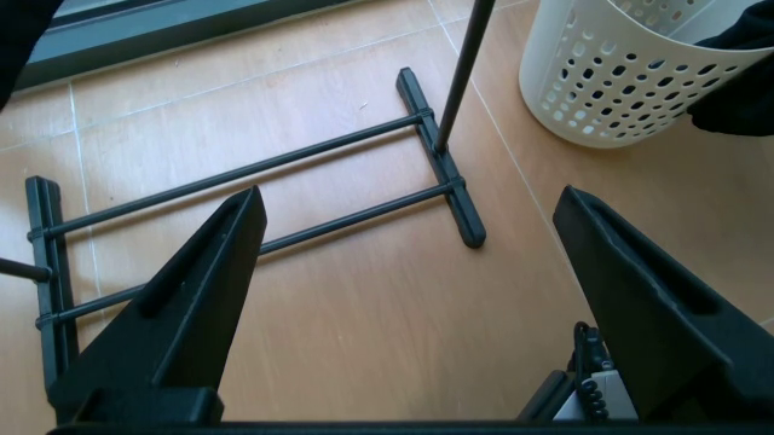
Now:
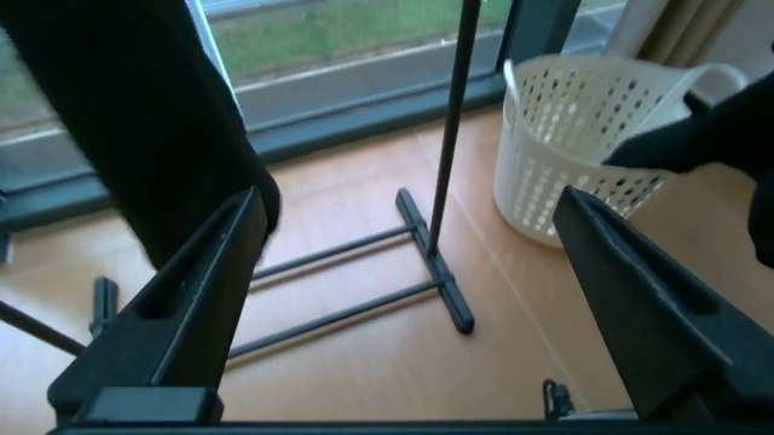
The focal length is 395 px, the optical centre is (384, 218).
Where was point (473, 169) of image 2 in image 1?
[496, 43]
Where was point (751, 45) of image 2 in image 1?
out of view
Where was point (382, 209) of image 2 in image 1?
[380, 93]
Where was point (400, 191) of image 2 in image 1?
[403, 71]
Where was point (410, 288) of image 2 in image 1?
[413, 195]
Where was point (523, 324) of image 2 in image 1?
[541, 239]
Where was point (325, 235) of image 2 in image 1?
[309, 125]
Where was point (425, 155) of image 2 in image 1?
[435, 22]
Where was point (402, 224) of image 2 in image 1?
[404, 113]
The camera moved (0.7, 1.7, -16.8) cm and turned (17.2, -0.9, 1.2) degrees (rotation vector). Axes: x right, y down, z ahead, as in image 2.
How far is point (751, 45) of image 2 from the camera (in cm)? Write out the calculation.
In image 1: out of view, so can't triangulate
Depth ~ 96.5 cm
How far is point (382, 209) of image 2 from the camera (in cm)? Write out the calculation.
In image 1: (380, 93)
Lens distortion: small
Corrected for the turn = (380, 93) rotated by (-17.2, 0.9, -1.2) degrees = (385, 216)
Parallax in y = 216 - 209 = 7 px, too small to triangulate
Depth ~ 103.2 cm
